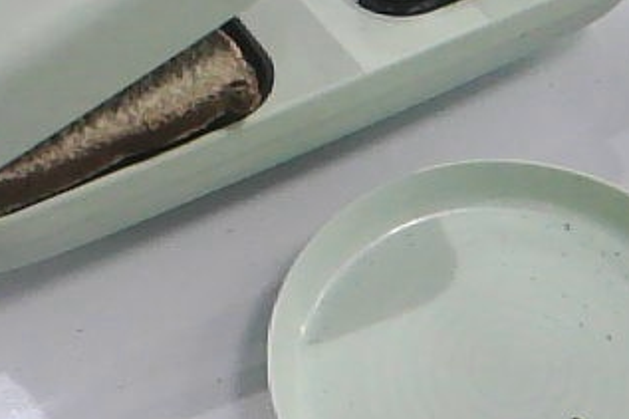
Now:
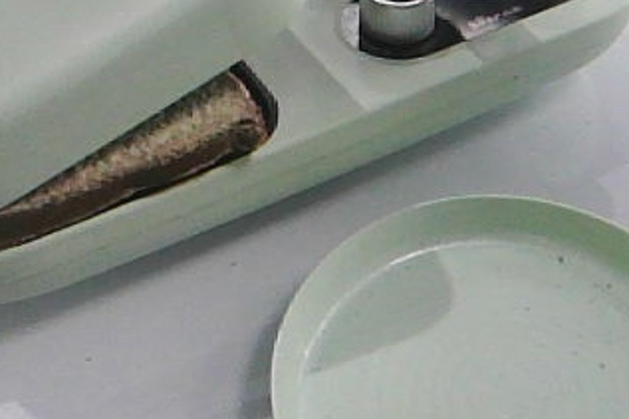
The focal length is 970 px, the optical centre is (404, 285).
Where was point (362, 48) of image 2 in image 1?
[362, 4]
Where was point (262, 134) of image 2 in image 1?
[256, 96]
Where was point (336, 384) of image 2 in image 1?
[335, 356]
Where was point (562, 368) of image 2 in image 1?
[568, 340]
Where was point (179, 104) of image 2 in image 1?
[168, 65]
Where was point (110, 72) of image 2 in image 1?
[95, 34]
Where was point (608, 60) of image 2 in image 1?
[618, 14]
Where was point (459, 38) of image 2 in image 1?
out of view
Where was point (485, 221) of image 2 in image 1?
[489, 186]
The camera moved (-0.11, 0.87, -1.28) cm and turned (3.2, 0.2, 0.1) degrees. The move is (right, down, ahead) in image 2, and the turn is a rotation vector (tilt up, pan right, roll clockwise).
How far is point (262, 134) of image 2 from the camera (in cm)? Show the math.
In image 1: (256, 96)
Lens distortion: small
Without the rotation = (256, 96) rotated by (-3.2, -0.2, -0.1) degrees = (254, 152)
Shift in y = 152 − 134 = 18 px
Pixels from centre = 152 − 285 = -133 px
Depth = (focal length × move down − pixels from centre × move ahead) ÷ shift = (970 × 0.87 − (-133) × (-1.28)) ÷ 18 = (843.9 − 170.24) ÷ 18 = 673.66 ÷ 18 = 37.4 cm
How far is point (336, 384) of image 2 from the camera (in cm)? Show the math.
In image 1: (335, 356)
Lens distortion: small
Without the rotation = (335, 356) rotated by (-3.2, -0.2, -0.1) degrees = (331, 411)
Shift in y = 411 − 384 = 27 px
Pixels from centre = 411 − 285 = 126 px
Depth = (focal length × move down − pixels from centre × move ahead) ÷ shift = (970 × 0.87 − 126 × (-1.28)) ÷ 27 = (843.9 − (-161.28)) ÷ 27 = 1005.18 ÷ 27 = 37.2 cm
